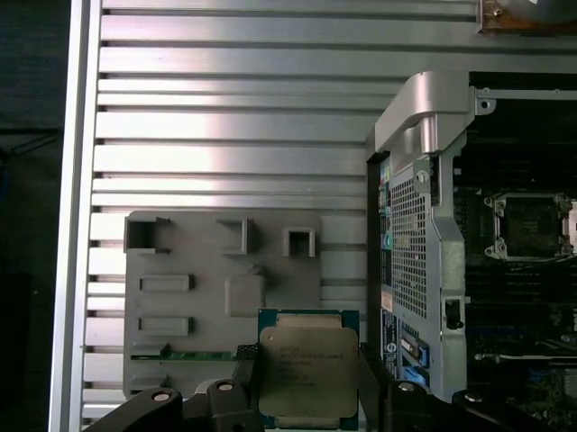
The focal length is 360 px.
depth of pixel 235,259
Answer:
That's 40.1 centimetres.
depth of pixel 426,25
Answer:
That's 42.8 centimetres.
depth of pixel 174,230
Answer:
That's 40.4 centimetres.
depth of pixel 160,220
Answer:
That's 38.2 centimetres.
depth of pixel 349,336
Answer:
That's 15.3 centimetres.
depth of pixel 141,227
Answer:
That's 38.9 centimetres.
